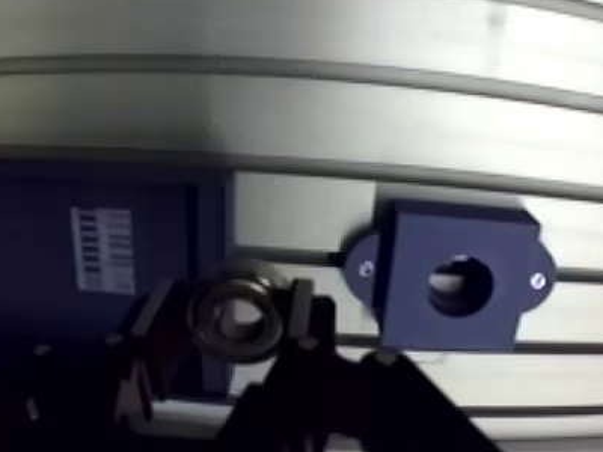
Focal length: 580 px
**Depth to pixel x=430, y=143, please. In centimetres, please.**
28.8 cm

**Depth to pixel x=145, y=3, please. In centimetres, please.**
27.0 cm

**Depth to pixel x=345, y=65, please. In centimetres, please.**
28.1 cm

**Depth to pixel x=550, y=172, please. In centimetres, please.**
28.9 cm

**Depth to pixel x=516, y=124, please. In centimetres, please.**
28.1 cm

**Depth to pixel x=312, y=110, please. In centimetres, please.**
28.5 cm

